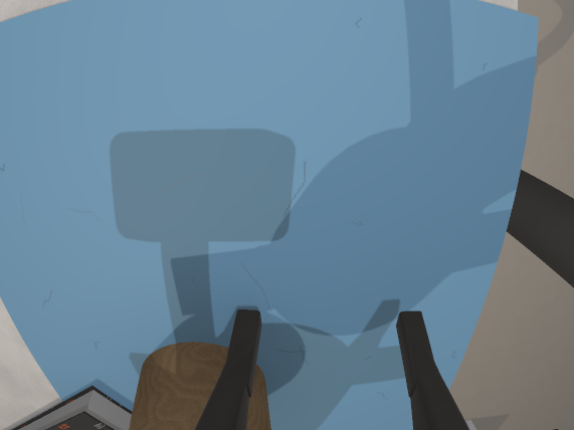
Prompt: How far into the scene is the surface at x=312, y=216, counting from the camera?
Response: 11.5 centimeters from the camera.

Prompt: If I'm looking through this camera, how far away is the surface at x=397, y=89?
Response: About 9.9 centimeters.

Prompt: I need to know if the cylinder at x=185, y=396 is closer than 20 centimeters to the camera.
Response: Yes

Prompt: Need depth of the surface at x=380, y=128 from the camera.
Response: That's 10.4 centimeters.

Prompt: Does the surface at x=225, y=108 appear closer to the camera than the surface at x=521, y=421 in this picture?
Response: Yes

Prompt: From the viewpoint of this shot, is the surface at x=494, y=348 under 50 centimeters away?
Response: No

